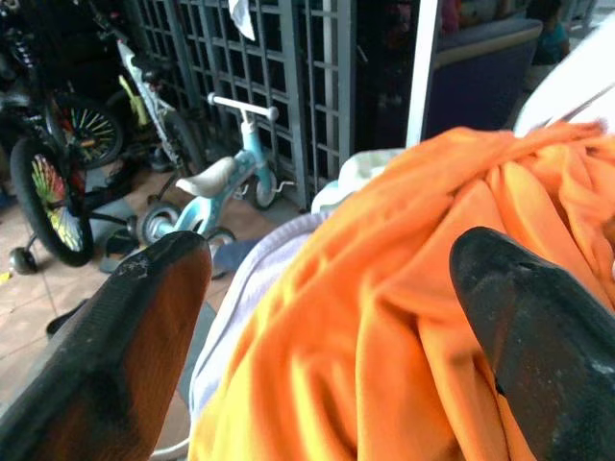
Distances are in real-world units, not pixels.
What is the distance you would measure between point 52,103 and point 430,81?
1.159 m

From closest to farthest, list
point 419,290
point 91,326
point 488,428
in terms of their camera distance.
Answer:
point 91,326 → point 488,428 → point 419,290

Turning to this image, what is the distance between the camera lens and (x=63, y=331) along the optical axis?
61mm

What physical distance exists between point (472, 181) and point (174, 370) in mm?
179

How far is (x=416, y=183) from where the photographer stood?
0.213 metres

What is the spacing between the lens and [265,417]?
138mm

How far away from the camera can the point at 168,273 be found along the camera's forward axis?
7.6 centimetres

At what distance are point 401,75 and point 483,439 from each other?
1.072 meters

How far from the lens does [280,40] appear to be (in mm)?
1121

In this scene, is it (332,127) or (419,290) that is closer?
(419,290)

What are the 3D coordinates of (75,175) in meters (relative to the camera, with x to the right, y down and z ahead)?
(-0.758, -0.181, 1.269)

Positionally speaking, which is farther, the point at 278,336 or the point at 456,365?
the point at 278,336

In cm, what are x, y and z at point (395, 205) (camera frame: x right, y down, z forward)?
(4.4, -1.3, 20.2)

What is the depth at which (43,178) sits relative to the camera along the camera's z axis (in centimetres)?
117.5

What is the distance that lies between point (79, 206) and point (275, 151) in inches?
25.35

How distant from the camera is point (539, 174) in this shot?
0.666 ft

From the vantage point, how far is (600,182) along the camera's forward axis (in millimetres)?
192

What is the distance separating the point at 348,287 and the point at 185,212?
1.106 meters

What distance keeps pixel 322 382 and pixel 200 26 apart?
150.6 cm

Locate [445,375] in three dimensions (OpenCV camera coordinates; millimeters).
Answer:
(42, 44, 119)

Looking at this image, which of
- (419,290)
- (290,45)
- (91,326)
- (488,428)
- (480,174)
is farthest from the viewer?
(290,45)

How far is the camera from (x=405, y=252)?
177 mm

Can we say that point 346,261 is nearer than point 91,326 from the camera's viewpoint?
No
